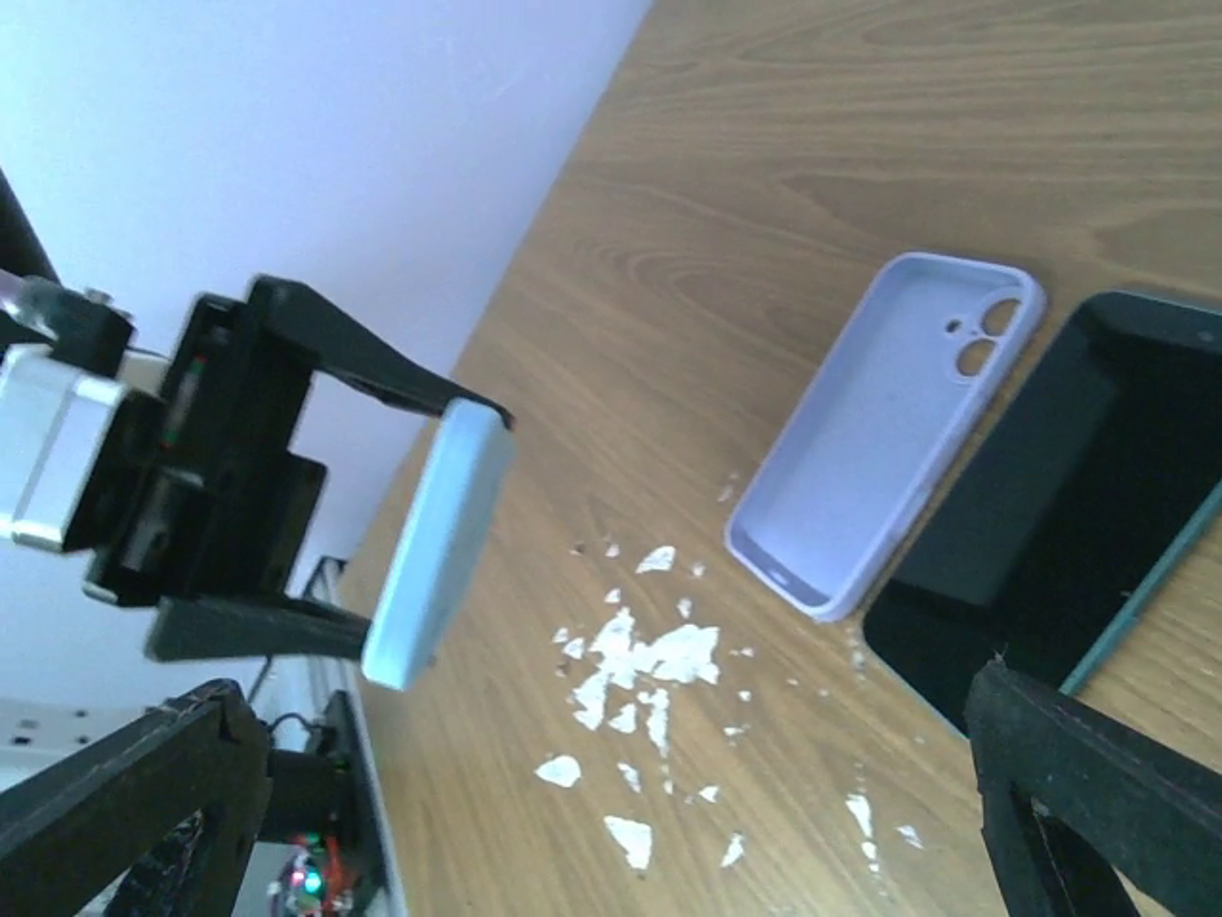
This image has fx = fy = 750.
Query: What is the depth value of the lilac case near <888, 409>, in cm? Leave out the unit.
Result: 30.3
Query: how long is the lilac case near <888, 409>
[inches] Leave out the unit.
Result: 5.9
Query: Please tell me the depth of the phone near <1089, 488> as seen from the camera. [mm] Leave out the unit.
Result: 227
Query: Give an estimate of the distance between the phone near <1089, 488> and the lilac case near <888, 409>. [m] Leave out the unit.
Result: 0.088
